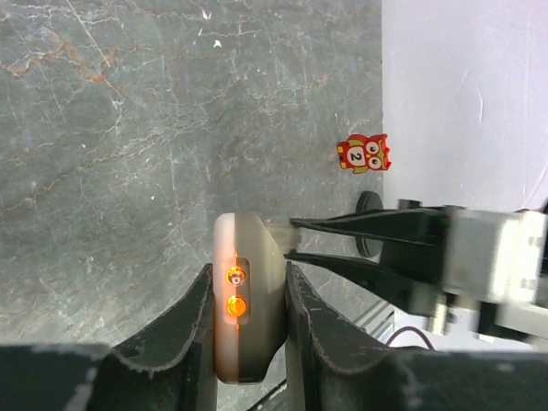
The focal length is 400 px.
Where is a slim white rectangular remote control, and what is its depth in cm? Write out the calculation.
Position in the image: (255, 244)
Edge pixels: (249, 214), (251, 382)
Size in pixels = sqrt((251 - 249)^2 + (382 - 214)^2) = 168 px
Actual size ≈ 4.7 cm
Distance = focal length * actual size / size in pixels = 400 * 4.7 / 168 = 11.2 cm
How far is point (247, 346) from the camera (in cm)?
10.6
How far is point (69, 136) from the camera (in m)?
0.234
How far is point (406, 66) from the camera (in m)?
0.789
